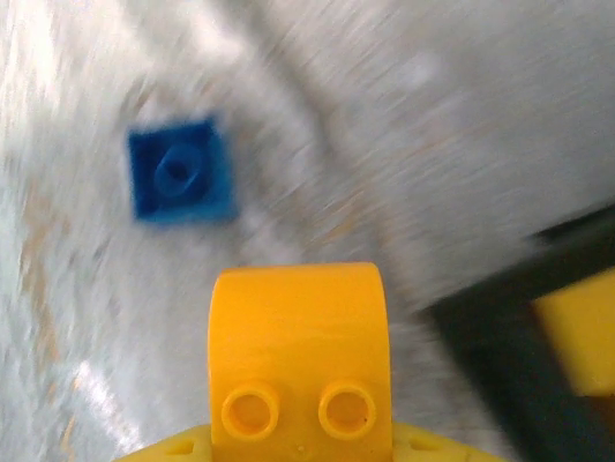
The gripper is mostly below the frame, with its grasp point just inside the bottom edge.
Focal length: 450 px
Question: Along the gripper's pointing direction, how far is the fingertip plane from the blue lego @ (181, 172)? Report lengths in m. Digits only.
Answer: 0.082

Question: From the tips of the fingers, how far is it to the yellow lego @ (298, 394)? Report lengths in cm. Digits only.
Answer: 2.4

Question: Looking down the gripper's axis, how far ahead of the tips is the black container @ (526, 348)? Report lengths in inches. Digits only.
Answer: 1.1

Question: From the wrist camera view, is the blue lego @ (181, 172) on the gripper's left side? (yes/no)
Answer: Yes.

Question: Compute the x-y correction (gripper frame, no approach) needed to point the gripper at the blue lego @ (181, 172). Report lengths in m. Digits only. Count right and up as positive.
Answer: (-0.039, 0.039)

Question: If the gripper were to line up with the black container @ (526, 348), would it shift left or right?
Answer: right

